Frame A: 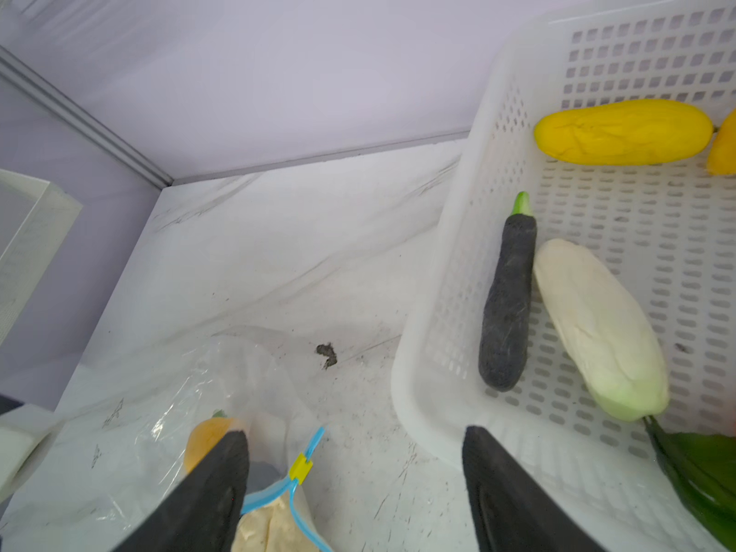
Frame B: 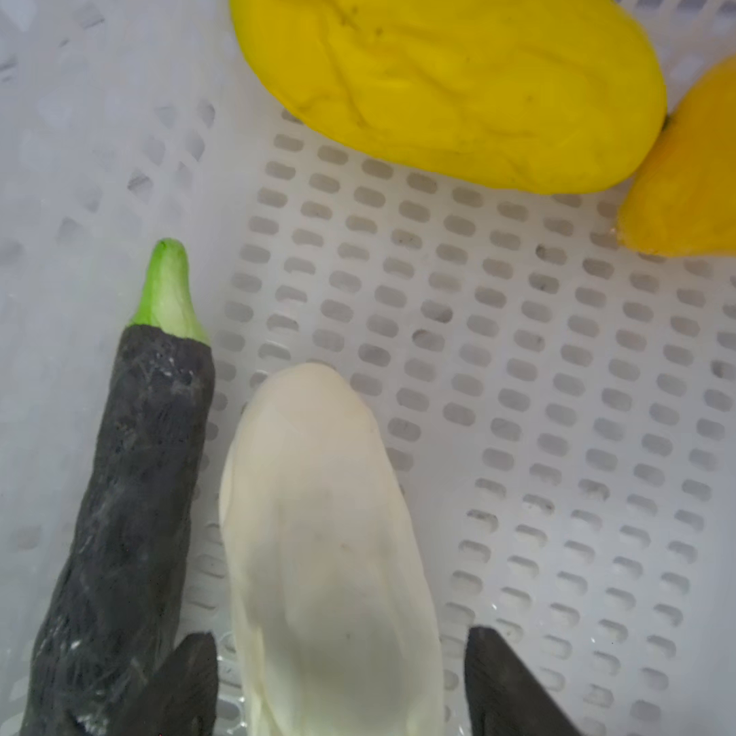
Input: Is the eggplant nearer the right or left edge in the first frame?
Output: right
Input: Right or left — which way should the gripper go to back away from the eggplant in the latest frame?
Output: right
